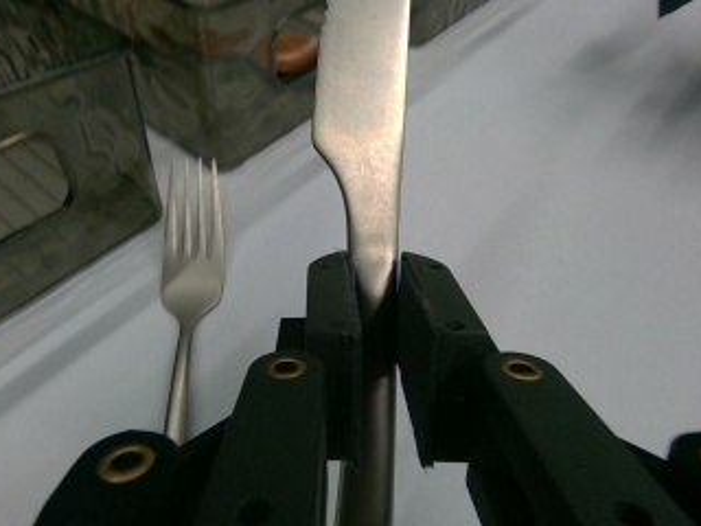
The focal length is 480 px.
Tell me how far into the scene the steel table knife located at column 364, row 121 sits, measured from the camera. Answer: about 97mm
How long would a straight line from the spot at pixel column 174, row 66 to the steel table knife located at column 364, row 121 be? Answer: about 131mm
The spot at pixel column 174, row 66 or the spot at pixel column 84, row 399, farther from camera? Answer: the spot at pixel column 174, row 66
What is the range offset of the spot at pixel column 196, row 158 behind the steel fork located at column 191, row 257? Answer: about 37mm
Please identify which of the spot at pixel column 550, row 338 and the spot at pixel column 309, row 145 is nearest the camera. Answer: the spot at pixel column 550, row 338
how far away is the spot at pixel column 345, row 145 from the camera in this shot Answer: about 99mm
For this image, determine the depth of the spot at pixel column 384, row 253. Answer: about 99mm
